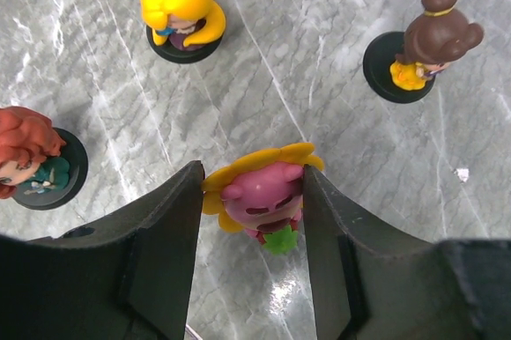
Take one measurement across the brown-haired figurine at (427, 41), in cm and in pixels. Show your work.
Actual span ≈ 6.3 cm
Edge pixels: (374, 90), (461, 12)
Span in pixels = √((461 - 374)² + (90 - 12)²) = 117 px
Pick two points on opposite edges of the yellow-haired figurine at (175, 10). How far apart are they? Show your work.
Actual span ≈ 3.5 cm
Edge pixels: (143, 19), (215, 1)
Span in pixels = √((215 - 143)² + (19 - 1)²) = 74 px
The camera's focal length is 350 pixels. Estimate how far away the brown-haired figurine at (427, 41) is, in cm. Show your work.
Distance from the camera = focal length · actual span / span in pixels = 350 · 6.3 / 117 = 18.8 cm
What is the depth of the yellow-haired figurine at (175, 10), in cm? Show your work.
Distance from the camera = focal length · actual span / span in pixels = 350 · 3.5 / 74 = 16.6 cm
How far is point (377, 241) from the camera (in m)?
0.068
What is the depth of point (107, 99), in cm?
20.4
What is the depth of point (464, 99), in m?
0.216
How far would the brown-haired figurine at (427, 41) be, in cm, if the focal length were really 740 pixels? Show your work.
Distance from the camera = focal length · actual span / span in pixels = 740 · 6.3 / 117 = 39.8 cm
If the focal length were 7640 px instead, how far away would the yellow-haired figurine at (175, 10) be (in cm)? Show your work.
Distance from the camera = focal length · actual span / span in pixels = 7640 · 3.5 / 74 = 361.4 cm
